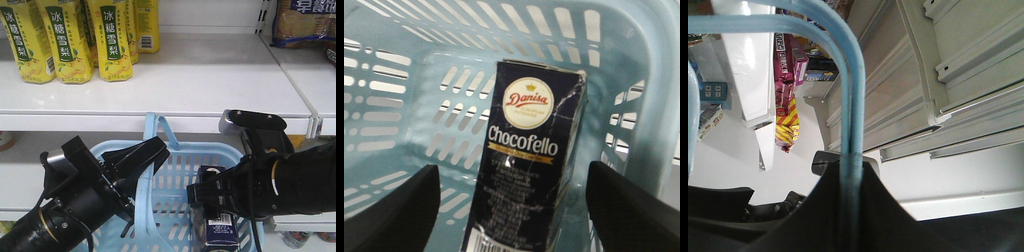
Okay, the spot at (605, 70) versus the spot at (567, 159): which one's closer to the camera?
The spot at (567, 159)
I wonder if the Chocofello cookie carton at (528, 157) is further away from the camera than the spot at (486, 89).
No
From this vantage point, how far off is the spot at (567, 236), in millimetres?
233 mm
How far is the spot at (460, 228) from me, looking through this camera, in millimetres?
219 mm
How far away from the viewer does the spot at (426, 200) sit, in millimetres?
99 mm
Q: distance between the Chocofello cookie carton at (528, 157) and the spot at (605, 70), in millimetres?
135 mm
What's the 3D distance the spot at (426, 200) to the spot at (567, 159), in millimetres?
59 mm
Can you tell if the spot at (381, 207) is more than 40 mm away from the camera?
Yes
